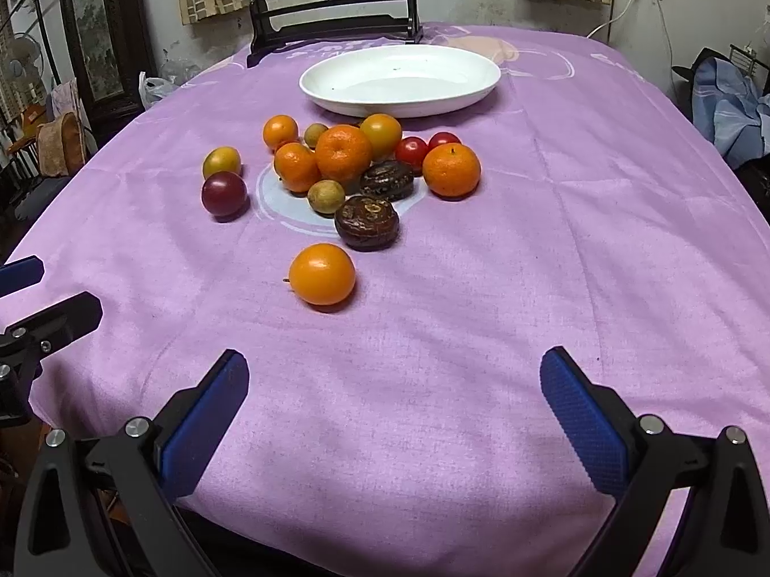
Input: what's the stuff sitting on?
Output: a table with a light purple cloth
Input: Planning a pinch grasp: is the object seen at (321, 274) narrower than the 0.08 m finger gap? Yes or no?
Output: yes
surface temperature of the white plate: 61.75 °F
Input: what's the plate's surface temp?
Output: 61.75 °F
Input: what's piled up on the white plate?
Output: nothing, the plate is empty
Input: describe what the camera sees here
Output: Dark gripper jaws with blue pads are open over a purple-covered table with assorted orange, red, yellow and dark brown fruit-like items and an empty white plate behind them.
Input: Let's figure out how wide the wrinkled dark fruit seen at (366, 222) is.
Output: 0.043 m
Input: need distance the object seen at (321, 274) to the wrinkled dark fruit seen at (366, 222)
Output: 0.053 m
